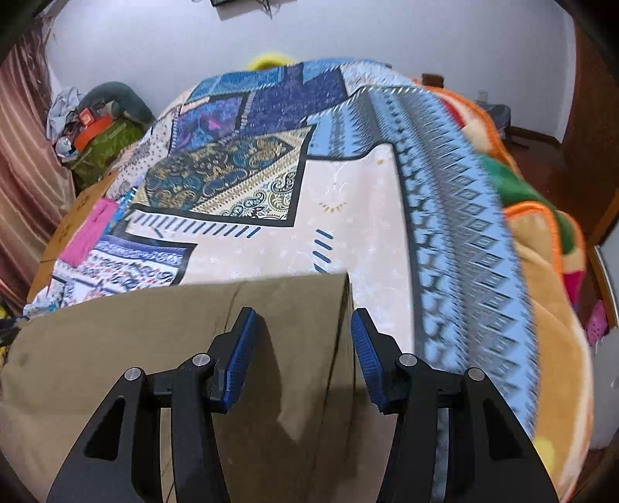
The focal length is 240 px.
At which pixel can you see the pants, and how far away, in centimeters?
(154,341), 11.8 centimeters

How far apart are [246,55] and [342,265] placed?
1.375 metres

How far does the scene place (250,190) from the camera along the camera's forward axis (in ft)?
0.701

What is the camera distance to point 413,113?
21.3 cm

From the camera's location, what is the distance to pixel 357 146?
0.217m

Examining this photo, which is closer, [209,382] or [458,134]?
[209,382]

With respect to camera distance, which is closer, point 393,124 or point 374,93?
point 393,124

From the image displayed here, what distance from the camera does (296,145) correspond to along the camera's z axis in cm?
23.2

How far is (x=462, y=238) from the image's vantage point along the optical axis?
0.462ft

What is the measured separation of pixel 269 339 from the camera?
11.5cm

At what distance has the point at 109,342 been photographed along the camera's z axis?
119mm

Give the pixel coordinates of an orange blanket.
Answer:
(542, 271)

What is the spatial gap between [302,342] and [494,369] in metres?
0.115

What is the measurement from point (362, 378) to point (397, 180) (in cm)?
15.0

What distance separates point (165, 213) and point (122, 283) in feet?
0.255

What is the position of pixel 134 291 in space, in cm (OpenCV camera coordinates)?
(-11.8, 2.5, 13.7)

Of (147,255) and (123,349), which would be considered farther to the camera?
(147,255)

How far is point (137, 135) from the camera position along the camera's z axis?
1.210 m

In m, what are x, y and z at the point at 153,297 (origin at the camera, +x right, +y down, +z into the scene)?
(-0.098, 0.027, 0.133)
